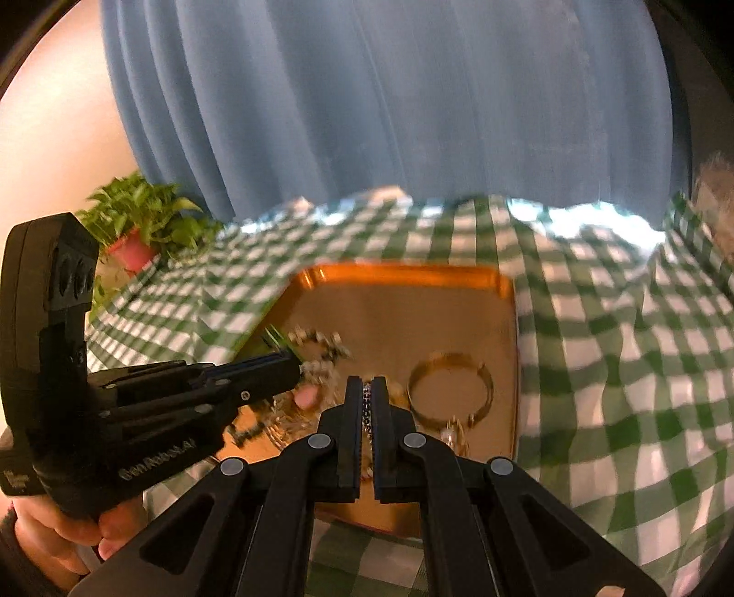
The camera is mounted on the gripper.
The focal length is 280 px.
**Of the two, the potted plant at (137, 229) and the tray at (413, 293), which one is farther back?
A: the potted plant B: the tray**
A: the potted plant

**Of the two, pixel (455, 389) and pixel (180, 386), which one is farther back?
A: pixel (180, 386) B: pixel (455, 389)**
B: pixel (455, 389)

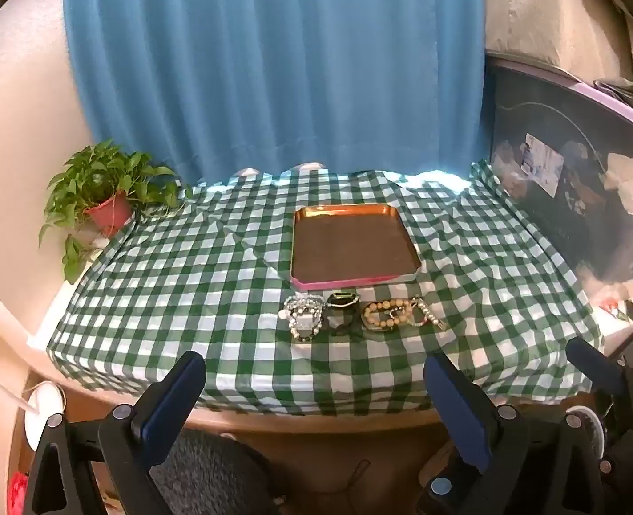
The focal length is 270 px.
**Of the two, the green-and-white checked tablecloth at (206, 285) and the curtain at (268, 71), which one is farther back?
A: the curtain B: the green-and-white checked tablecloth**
A: the curtain

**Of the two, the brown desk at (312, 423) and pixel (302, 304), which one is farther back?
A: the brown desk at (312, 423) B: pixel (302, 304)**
A: the brown desk at (312, 423)

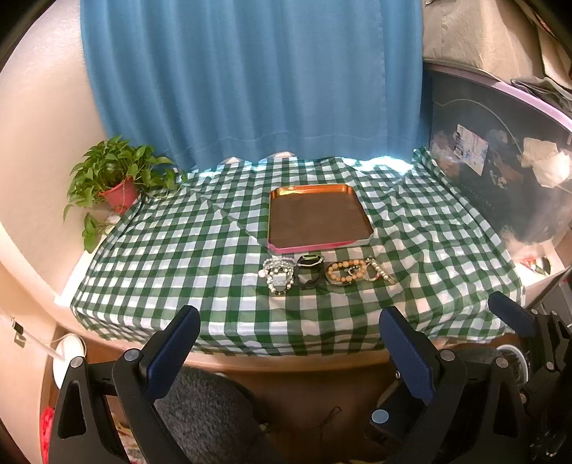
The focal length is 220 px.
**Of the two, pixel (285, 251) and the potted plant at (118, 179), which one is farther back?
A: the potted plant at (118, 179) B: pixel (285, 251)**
A: the potted plant at (118, 179)

